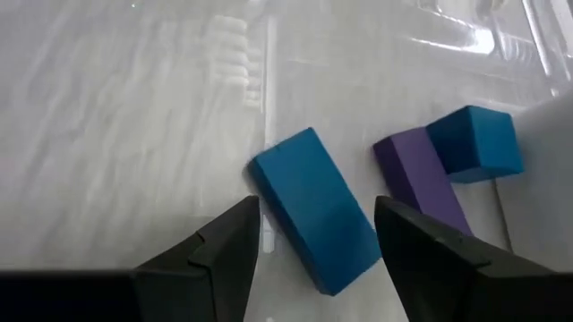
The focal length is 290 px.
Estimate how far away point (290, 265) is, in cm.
11.8
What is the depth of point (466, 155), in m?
0.13
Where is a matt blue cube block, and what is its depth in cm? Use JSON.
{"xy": [472, 134], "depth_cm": 13.1}
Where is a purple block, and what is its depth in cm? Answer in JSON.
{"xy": [418, 184], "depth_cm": 13.2}
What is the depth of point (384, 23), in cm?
18.1
